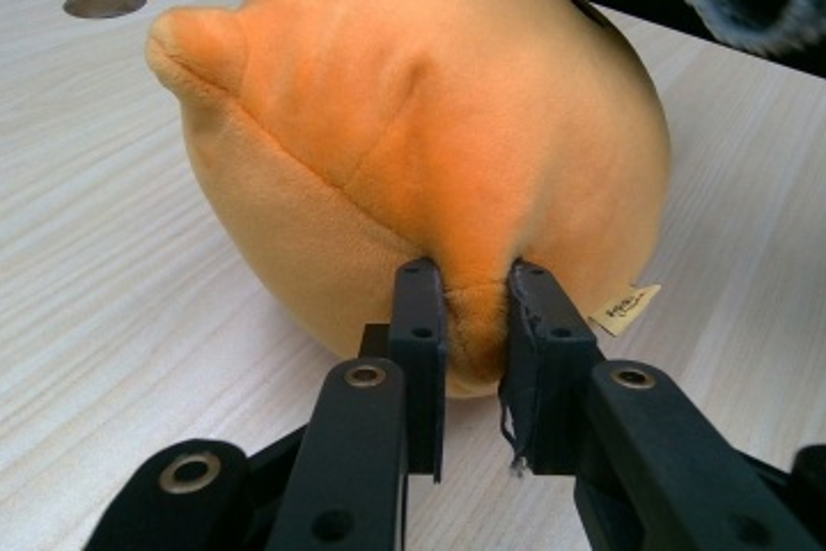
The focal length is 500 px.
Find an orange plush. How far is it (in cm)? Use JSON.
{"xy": [423, 148], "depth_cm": 10.6}
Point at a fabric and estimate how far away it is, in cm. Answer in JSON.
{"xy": [473, 320], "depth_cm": 9.5}
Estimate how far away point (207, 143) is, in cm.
9.8
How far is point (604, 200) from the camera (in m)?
0.113
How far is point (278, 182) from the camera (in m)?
0.113
